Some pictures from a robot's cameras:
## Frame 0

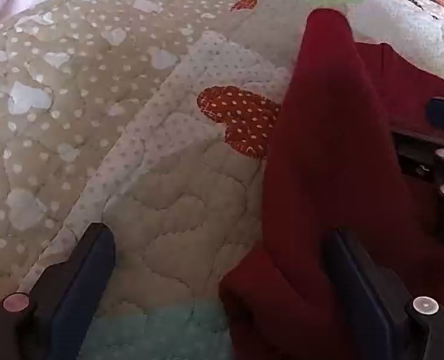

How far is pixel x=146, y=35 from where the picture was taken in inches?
Depth: 6.8 inches.
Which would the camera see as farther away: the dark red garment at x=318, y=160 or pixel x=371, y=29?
Pixel x=371, y=29 sits farther back.
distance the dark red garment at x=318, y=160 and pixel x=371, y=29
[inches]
Straight line: 7.1 inches.
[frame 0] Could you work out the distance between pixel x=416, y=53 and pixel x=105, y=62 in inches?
Looks like 9.3 inches.
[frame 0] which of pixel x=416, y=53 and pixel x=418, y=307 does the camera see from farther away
It would be pixel x=416, y=53.
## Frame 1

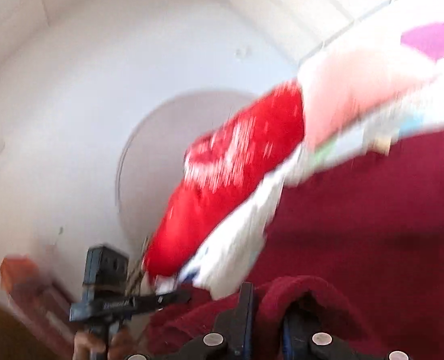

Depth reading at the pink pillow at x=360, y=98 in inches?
I'd say 19.9 inches.
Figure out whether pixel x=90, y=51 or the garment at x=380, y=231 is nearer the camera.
That's the garment at x=380, y=231.
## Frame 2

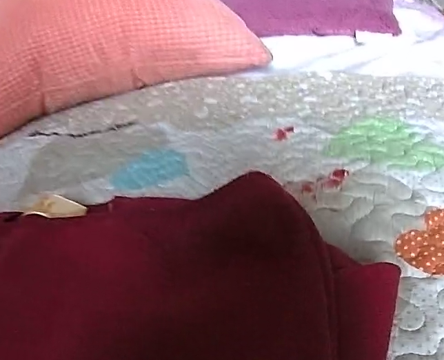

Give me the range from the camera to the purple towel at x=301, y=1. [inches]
Approximately 24.6 inches.
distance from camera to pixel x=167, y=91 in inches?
Around 17.5 inches.
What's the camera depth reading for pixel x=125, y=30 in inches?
It's roughly 16.4 inches from the lens.
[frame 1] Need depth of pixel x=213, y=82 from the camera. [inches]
Estimated at 76.8 inches.
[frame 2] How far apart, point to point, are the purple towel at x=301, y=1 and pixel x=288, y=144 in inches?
Looks like 16.2 inches.
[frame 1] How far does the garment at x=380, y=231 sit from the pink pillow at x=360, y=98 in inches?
That's roughly 15.8 inches.
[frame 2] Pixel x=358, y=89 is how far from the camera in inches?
Estimated at 15.5 inches.
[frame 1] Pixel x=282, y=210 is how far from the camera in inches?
Its depth is about 18.6 inches.
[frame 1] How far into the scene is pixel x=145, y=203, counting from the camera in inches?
Roughly 63.5 inches from the viewpoint.
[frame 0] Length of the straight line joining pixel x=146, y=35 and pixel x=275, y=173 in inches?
I get 4.0 inches.
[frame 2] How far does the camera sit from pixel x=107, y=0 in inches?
It's roughly 16.4 inches from the lens.
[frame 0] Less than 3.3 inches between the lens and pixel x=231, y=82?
no
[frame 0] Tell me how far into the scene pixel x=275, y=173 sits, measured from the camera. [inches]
Pixel x=275, y=173 sits about 5.1 inches away.
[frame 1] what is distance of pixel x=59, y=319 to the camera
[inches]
Approximately 51.0 inches.
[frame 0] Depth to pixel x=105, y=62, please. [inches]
It's about 6.1 inches away.
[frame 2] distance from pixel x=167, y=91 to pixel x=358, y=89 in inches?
Best guess: 7.6 inches.
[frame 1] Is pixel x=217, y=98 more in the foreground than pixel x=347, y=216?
no
